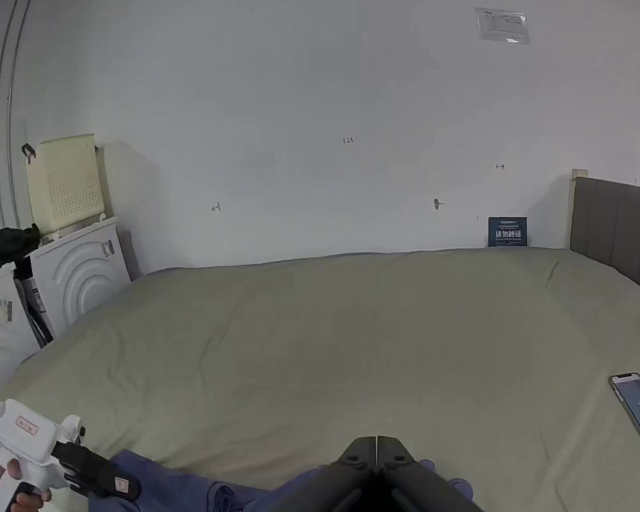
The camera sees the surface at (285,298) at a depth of 0.880 m.
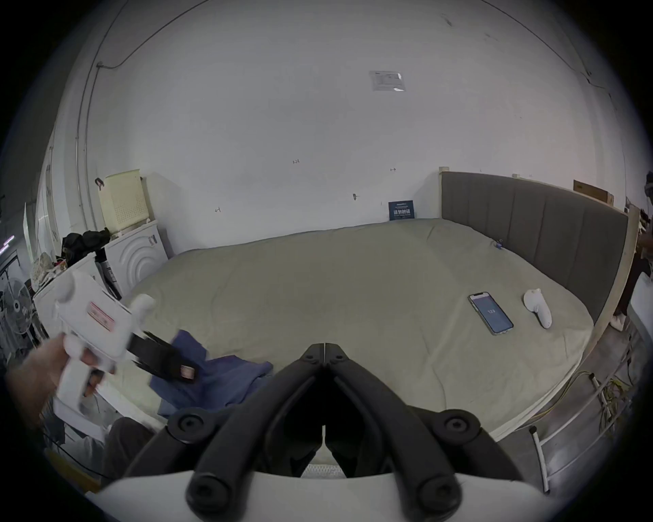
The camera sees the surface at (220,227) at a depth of 1.293 m.
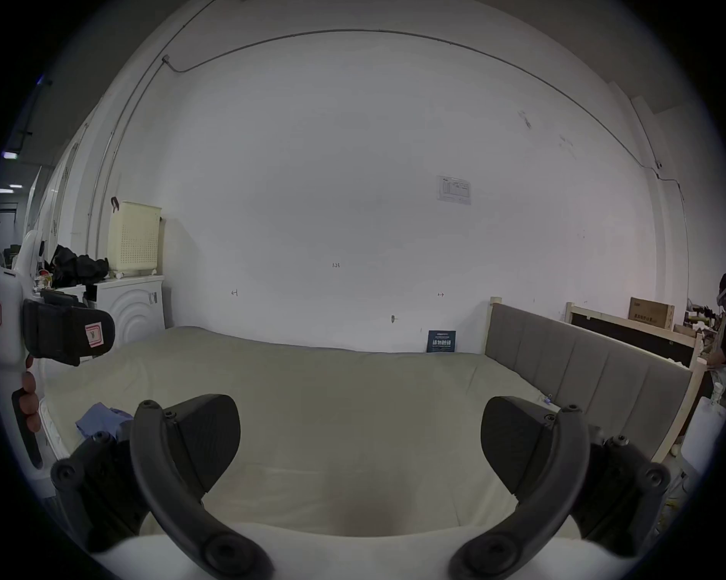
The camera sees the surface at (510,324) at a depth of 0.925 m.
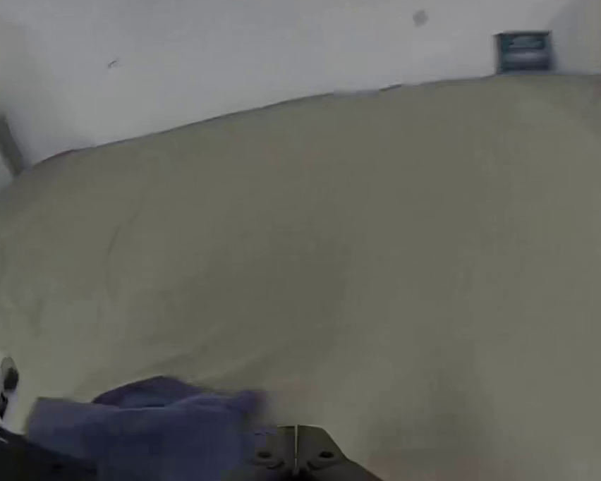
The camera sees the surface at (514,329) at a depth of 0.316 m.
